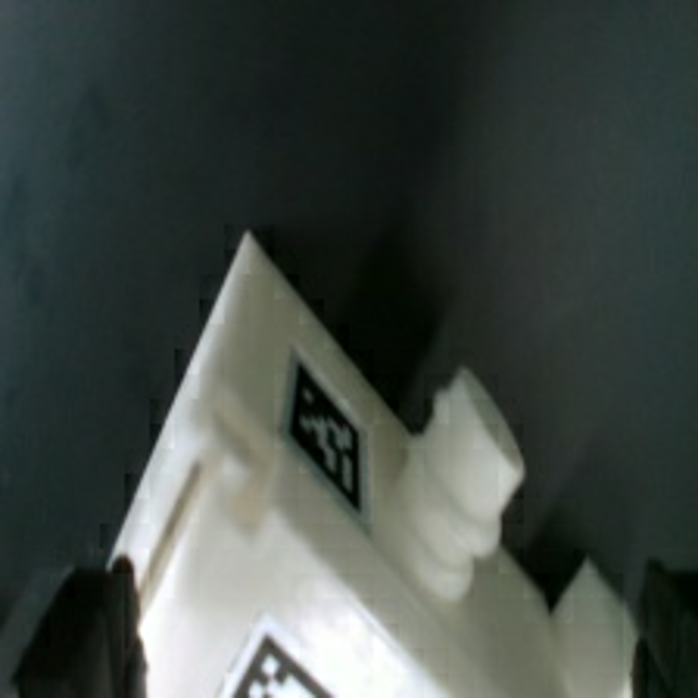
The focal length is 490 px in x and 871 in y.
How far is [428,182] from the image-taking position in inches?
5.28

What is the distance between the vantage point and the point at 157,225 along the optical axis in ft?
0.44

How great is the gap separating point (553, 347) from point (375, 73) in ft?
0.23

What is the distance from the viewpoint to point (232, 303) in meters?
0.11

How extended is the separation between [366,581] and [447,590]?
28mm

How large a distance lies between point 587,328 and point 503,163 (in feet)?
0.13

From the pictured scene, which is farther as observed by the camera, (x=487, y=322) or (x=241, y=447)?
(x=487, y=322)

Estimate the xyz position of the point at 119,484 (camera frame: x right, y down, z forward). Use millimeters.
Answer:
(-73, 25, 155)

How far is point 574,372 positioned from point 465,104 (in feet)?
0.19

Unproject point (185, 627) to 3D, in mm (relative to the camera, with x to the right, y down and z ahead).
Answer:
(-33, 31, 96)

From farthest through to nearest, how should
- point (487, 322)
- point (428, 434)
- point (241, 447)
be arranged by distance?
point (487, 322) > point (428, 434) > point (241, 447)

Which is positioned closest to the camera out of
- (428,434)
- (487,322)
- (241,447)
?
(241,447)

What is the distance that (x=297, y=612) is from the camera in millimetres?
96

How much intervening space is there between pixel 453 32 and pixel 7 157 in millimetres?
118

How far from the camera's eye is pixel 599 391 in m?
0.15

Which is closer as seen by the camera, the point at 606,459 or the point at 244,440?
the point at 244,440

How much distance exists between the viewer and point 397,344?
0.478 ft

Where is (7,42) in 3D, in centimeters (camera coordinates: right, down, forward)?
(-8.7, -4.3, 12.3)

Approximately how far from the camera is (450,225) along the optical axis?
0.14 m

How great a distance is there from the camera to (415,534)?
0.384 feet

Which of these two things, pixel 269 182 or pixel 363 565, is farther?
pixel 269 182

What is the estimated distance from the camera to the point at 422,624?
107 millimetres

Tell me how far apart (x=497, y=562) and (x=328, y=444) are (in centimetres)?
6.8
